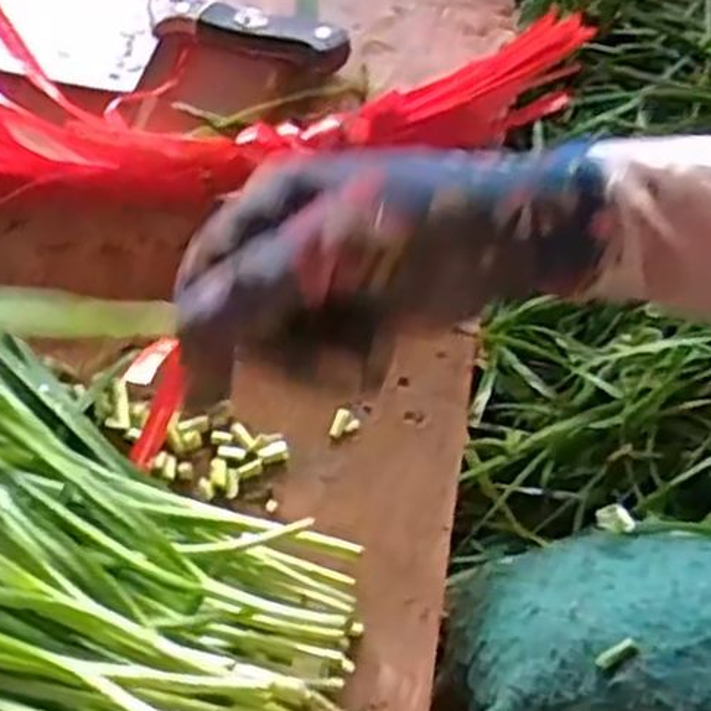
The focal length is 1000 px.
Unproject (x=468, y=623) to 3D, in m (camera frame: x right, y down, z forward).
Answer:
(0.052, 0.124, 0.472)

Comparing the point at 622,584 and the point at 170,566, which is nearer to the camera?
the point at 170,566

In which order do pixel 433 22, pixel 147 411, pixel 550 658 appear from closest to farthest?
pixel 550 658 → pixel 147 411 → pixel 433 22

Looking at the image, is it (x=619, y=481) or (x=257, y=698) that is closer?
(x=257, y=698)

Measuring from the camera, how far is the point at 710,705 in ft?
1.358

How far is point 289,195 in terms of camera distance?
1.039 ft

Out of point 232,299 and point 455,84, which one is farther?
point 455,84

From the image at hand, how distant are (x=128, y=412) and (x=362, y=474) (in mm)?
114

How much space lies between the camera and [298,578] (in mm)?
396

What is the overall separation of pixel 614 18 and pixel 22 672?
0.900m

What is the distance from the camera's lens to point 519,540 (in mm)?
696

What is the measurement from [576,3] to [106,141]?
676 millimetres

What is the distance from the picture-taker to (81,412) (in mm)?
458

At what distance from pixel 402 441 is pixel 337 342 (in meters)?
0.166

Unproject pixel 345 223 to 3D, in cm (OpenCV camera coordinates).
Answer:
(-0.3, -3.9, 29.8)

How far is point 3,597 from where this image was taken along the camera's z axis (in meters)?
0.345

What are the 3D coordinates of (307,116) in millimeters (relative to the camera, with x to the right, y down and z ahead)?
(-27, -132, 550)

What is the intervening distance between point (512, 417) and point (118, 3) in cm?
39.5

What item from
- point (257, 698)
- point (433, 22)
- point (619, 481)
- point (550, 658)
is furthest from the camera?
point (619, 481)

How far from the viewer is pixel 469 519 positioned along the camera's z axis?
0.734 meters

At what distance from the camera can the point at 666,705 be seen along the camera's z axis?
414 mm

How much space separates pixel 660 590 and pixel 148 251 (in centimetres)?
29.4

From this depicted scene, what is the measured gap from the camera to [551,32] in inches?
21.53
